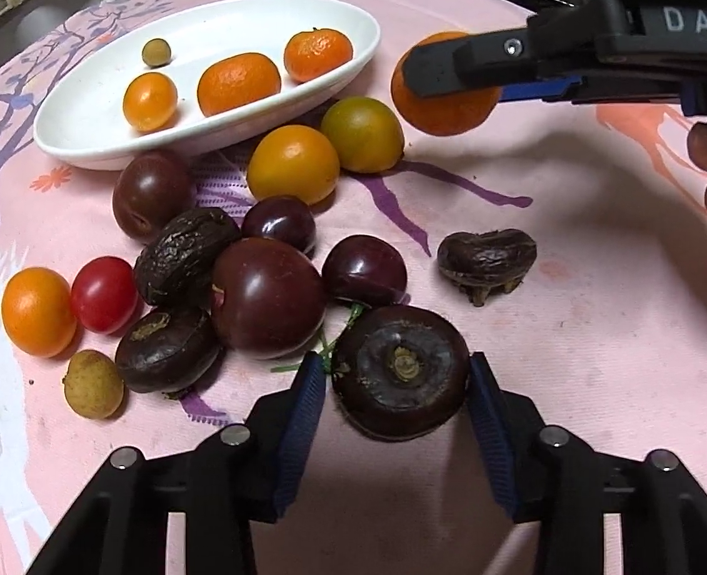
Q1. If you stretched a string from the point at column 671, row 388 straight to the point at column 105, row 246, how long would it be?
A1. A string stretched from the point at column 671, row 388 to the point at column 105, row 246 would measure 10.2 inches.

Q2. How far away does the point at column 105, row 246 sit from the point where this was shot?
A2. The range from the camera to the point at column 105, row 246 is 6.3 inches.

Q3. From the camera's viewpoint, is the point at column 402, row 238 closer in than the point at column 484, row 487?
A3. No.

Q4. How far into the scene is the point at column 191, row 219, counting from the camera?
A4. As far as I can tell, the point at column 191, row 219 is 4.8 inches from the camera.

Q5. Guess how far the point at column 467, row 154 is from the lens.
A5. As far as I can tell, the point at column 467, row 154 is 7.5 inches from the camera.

Q6. Quick check: how far is the point at column 191, row 219 from the point at column 484, row 487?
A6. Straight-line distance, the point at column 191, row 219 to the point at column 484, row 487: 5.1 inches.

Q7. Seen from the camera, which is farther off, the point at column 671, row 388 or the point at column 137, row 34?
A7. Of the two, the point at column 671, row 388 and the point at column 137, row 34, the farther is the point at column 137, row 34.

Q8. If you measured straight from the point at column 467, row 154 to the point at column 402, row 238 with a ruler, what would you get?
A8. The distance of the point at column 467, row 154 from the point at column 402, row 238 is about 2.7 inches.

